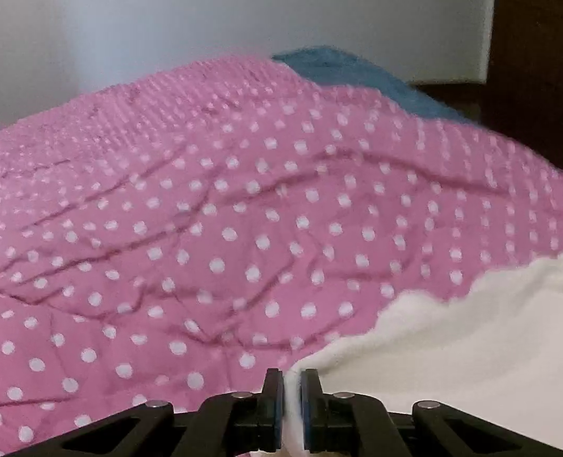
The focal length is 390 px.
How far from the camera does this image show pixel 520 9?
1925 mm

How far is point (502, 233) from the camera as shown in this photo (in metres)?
0.297

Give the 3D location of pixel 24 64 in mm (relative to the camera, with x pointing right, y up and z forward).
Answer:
(-1269, 867, 1515)

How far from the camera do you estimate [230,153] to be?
1.038 ft

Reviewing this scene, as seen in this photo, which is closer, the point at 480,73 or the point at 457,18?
the point at 457,18

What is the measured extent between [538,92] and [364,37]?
1.178 meters

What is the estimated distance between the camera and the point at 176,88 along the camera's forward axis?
2.498 ft

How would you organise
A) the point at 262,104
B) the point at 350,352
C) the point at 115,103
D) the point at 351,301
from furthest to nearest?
the point at 115,103
the point at 262,104
the point at 351,301
the point at 350,352

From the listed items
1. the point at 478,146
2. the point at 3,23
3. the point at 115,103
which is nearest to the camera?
the point at 478,146

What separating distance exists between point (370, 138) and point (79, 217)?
0.258 meters

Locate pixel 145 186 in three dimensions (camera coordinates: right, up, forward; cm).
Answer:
(-11.2, 3.7, 30.9)

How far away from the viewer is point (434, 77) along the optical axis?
2440 millimetres

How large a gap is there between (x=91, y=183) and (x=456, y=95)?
278.7cm

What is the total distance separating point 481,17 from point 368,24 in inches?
38.53

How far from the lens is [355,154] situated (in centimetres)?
31.9

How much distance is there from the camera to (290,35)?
198.3 centimetres

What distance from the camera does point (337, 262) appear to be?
26.3 centimetres

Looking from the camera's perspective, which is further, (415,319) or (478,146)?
(478,146)

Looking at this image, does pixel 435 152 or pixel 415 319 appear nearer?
pixel 415 319

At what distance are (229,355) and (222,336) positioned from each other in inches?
0.56

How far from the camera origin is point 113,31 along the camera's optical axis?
1.632m

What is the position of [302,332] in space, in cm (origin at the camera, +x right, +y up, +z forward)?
(1.2, -6.2, 22.8)

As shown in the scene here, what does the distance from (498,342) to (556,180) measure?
279mm
